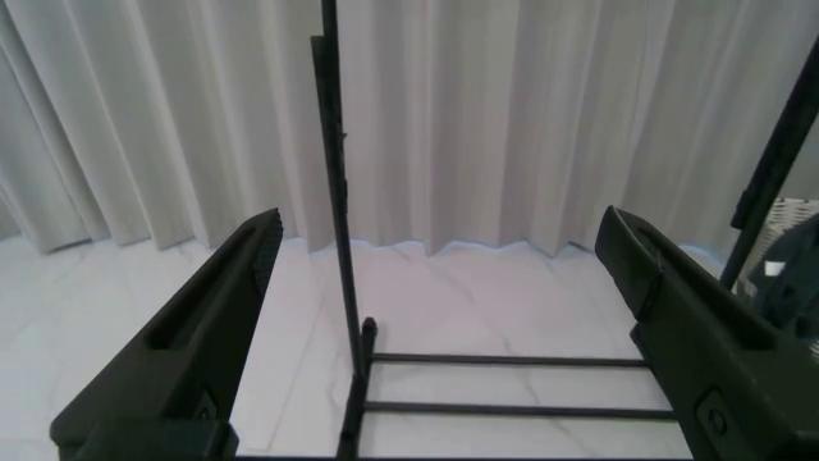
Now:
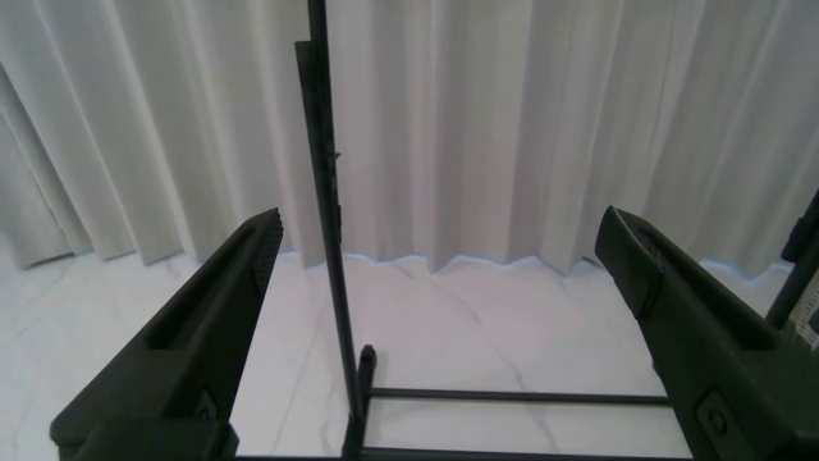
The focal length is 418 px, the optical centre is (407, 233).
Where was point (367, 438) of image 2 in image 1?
[369, 395]
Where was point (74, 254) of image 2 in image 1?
[92, 240]
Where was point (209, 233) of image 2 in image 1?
[219, 221]
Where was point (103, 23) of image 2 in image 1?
[125, 23]
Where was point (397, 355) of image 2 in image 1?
[396, 326]
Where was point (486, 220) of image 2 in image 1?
[479, 207]
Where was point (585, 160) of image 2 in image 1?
[569, 150]
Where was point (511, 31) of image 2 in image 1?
[500, 31]
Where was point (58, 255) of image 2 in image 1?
[77, 241]
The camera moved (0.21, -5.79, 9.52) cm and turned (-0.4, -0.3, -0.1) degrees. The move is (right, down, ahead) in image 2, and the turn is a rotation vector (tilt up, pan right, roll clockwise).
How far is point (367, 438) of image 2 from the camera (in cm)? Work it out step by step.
Match in image 1: (369, 395)
Lens distortion: small
Corrected for the turn = (369, 395) rotated by (0.4, 0.3, 0.1) degrees = (371, 392)
Shift in y = 392 - 438 = -46 px
Pixels from centre = 392 - 233 = 159 px
Depth = (focal length * move down - pixels from centre * move ahead) / shift = (418 * (-5.79) - 159 * 9.52) / (-46) = (-2420.22 - 1513.68) / (-46) = -3933.9 / (-46) = 85.5 cm
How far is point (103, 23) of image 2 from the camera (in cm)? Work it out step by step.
Match in image 1: (125, 23)
Lens distortion: small
Corrected for the turn = (125, 23) rotated by (0.4, 0.3, 0.1) degrees = (128, 20)
Shift in x = 128 - 103 = 25 px
Pixels from centre = 128 - 407 = -279 px
Depth = (focal length * move right - pixels from centre * move ahead) / shift = (418 * 0.21 - (-279) * 9.52) / 25 = (87.78 - (-2656.08)) / 25 = 2743.86 / 25 = 109.8 cm
